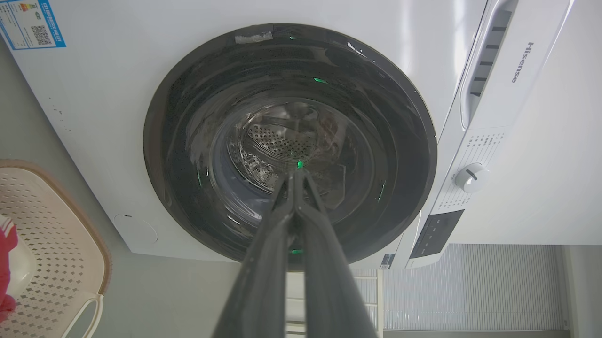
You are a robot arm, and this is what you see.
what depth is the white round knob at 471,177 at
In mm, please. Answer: 439 mm.
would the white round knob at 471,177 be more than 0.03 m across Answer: Yes.
